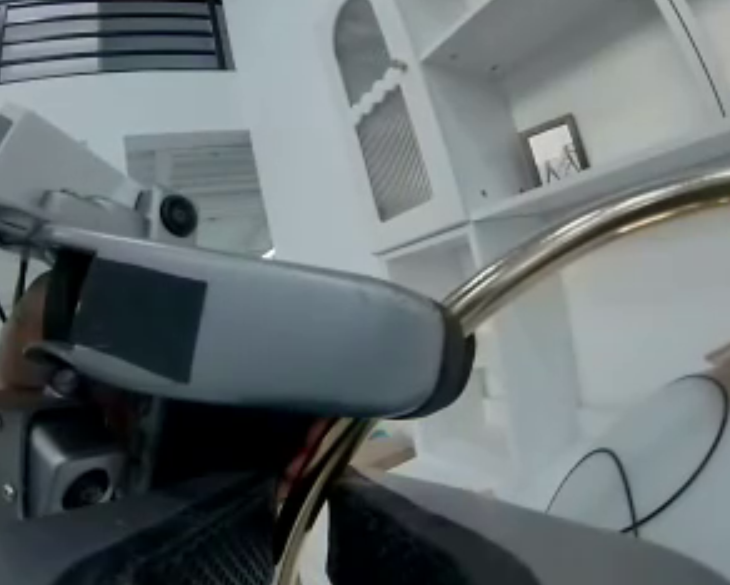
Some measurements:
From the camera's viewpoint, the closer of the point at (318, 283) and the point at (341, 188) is the point at (318, 283).
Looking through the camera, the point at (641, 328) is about 66.4 centimetres away.
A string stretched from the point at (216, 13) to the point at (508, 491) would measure 332.5 centimetres.
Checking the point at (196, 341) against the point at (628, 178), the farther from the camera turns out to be the point at (628, 178).
